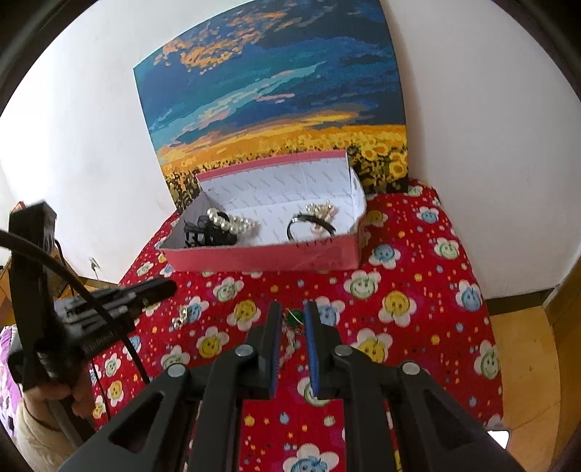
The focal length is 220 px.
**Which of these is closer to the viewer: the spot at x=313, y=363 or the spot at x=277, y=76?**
spot at x=313, y=363

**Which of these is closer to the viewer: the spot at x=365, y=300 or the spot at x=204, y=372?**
spot at x=204, y=372

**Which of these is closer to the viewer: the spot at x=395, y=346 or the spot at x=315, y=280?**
spot at x=395, y=346

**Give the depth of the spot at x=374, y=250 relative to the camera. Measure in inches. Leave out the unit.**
10.1

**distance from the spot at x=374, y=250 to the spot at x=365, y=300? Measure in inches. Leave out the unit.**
2.8

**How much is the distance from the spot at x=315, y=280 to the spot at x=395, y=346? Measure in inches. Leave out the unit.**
4.5

